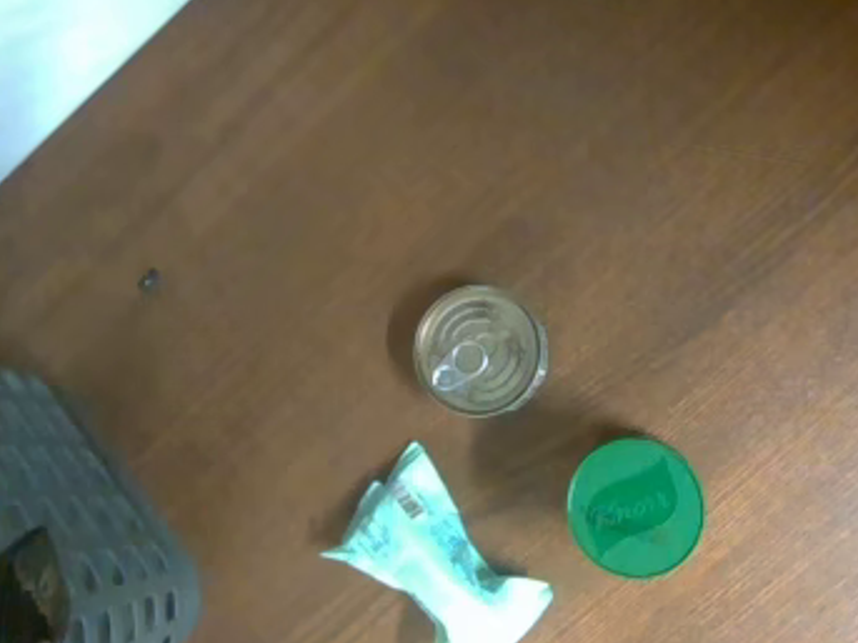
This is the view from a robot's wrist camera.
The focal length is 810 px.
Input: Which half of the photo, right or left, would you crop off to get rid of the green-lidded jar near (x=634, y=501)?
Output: right
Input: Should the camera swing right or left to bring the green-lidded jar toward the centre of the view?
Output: right
